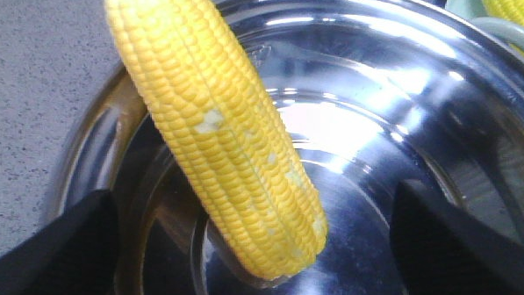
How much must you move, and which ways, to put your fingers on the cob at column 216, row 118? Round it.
0.01 meters left, 0.00 meters up, 0.05 meters forward
